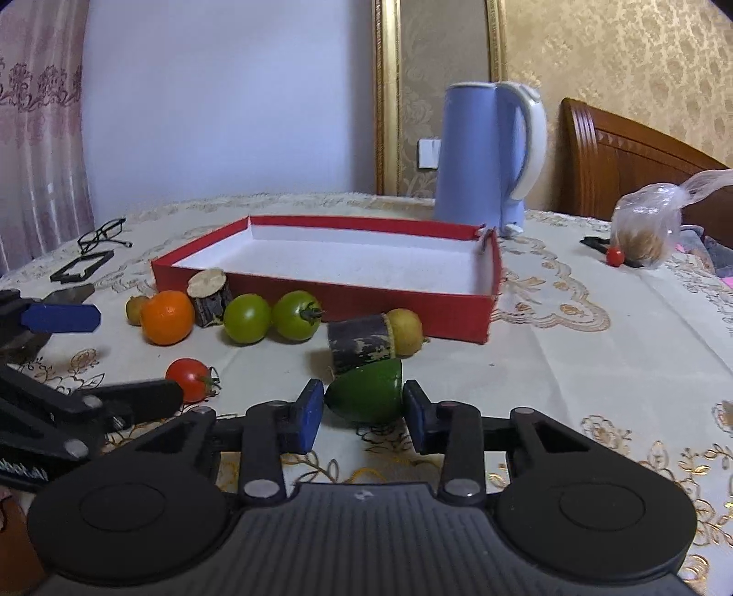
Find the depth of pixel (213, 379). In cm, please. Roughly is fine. Approximately 18 cm
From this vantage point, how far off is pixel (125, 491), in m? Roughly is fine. Approximately 0.05 m
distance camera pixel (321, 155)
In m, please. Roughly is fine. Approximately 1.05 m
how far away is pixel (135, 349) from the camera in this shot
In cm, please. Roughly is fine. Approximately 22 cm
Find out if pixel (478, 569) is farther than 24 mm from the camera Yes
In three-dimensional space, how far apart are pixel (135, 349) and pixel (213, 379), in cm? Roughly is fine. Approximately 10 cm
